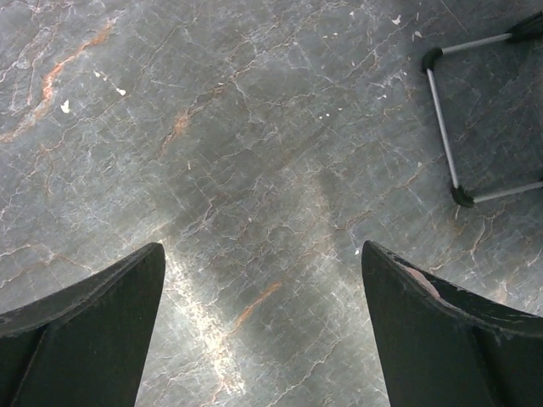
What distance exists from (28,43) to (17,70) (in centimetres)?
2.5

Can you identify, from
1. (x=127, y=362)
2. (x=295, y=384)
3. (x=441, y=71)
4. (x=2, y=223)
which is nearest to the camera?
(x=127, y=362)

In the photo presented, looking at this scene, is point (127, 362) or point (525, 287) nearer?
point (127, 362)

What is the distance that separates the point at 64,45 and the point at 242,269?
0.245m

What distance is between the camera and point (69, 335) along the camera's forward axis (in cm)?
7.8

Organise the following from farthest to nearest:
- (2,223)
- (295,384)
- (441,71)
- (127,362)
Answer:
(441,71), (295,384), (2,223), (127,362)

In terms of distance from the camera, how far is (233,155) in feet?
1.081

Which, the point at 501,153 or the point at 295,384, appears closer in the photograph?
the point at 295,384

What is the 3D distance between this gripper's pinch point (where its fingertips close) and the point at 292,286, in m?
0.200

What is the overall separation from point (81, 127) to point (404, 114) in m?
0.295

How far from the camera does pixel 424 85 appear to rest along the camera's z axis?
362mm

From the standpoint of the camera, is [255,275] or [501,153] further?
[501,153]

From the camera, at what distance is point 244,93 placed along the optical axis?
331 millimetres

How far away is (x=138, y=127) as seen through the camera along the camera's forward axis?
1.035 feet

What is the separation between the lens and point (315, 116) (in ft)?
1.123

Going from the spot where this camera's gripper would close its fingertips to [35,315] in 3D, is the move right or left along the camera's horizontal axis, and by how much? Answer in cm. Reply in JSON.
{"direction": "left", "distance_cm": 4.8}

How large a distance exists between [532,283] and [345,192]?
22.6 centimetres

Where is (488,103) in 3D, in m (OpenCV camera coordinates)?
(0.220, -0.102, 0.374)

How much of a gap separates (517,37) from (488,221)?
0.192 meters

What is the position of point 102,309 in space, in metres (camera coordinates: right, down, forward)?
(-0.043, 0.027, 0.092)

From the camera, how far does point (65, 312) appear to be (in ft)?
0.264

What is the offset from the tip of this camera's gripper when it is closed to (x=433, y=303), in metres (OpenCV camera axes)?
(0.042, 0.004, -0.063)

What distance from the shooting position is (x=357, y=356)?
350 millimetres

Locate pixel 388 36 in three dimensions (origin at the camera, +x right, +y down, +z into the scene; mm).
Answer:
(113, -162, 355)

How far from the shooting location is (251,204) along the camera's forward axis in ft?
1.090

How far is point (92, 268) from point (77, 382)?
25.4 centimetres

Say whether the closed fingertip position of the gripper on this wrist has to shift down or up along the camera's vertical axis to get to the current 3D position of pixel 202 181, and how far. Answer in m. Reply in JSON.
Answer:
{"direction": "up", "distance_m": 0.038}
